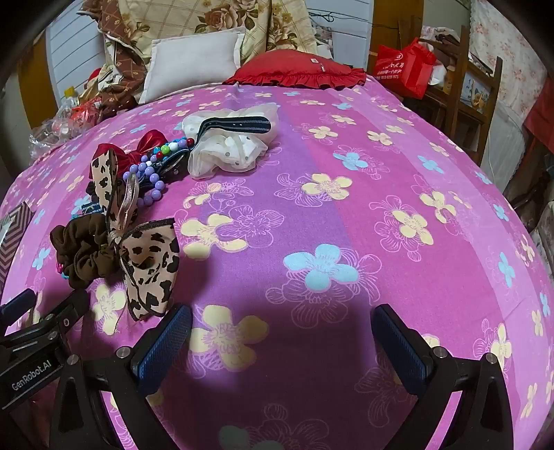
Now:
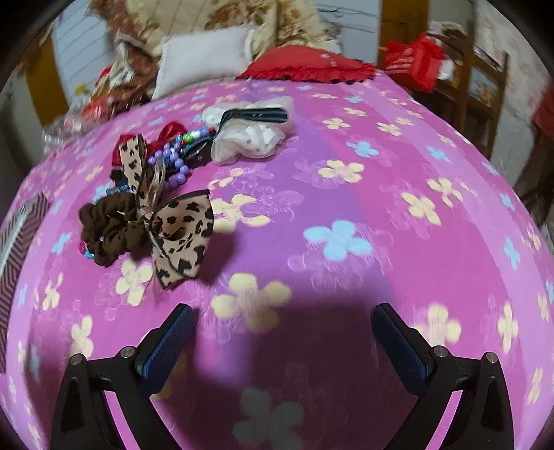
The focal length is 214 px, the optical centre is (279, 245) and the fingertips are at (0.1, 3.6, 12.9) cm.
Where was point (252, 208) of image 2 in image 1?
[228, 230]
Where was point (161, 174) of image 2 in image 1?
[133, 192]
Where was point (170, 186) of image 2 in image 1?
[145, 203]
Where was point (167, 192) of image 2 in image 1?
[141, 210]
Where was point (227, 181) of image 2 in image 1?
[203, 199]
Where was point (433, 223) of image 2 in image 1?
[425, 242]
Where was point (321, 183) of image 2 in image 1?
[305, 201]
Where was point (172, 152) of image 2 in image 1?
[147, 166]
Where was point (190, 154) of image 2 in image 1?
[166, 168]
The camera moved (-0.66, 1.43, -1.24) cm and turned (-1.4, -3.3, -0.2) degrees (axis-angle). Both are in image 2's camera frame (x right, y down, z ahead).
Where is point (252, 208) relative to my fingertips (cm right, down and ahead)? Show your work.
Same point in image 1: (228, 230)
Lens distortion: small
Without the rotation = (228, 230) rotated by (1.4, 3.3, 0.2) degrees = (241, 225)
Disparity in y = 225 - 208 = 17 px
Pixels from centre = 225 - 245 = -20 px
Depth = (focal length · move down - pixels from centre · move ahead) / disparity = (214 · 1.43 - (-20) · (-1.24)) / 17 = (306.02 - 24.8) / 17 = 281.22 / 17 = 16.5 cm
Right of the camera = (x - centre x) · depth / focal length = (252 - 279) · 16.5 / 214 = -2.1 cm
Down from the camera = (y - centre y) · depth / focal length = (208 - 245) · 16.5 / 214 = -2.9 cm
From the fingertips = (right, down, depth) - fingertips = (-2.1, -2.9, 16.5) - (0.1, 3.6, 12.9) = (-2.2, -6.5, 3.6) cm
Would closing now pinch that exact spot? no
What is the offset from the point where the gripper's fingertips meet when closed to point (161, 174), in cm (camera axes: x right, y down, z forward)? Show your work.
Same point in image 1: (133, 192)
Lens distortion: too large to triangulate
Depth ≈ 15.3 cm
Right of the camera ≈ -9.9 cm
Down from the camera ≈ -6.0 cm
From the fingertips = (right, down, depth) - fingertips = (-9.9, -6.0, 15.3) - (0.1, 3.6, 12.9) = (-10.0, -9.6, 2.4) cm
Would closing now pinch that exact spot? no
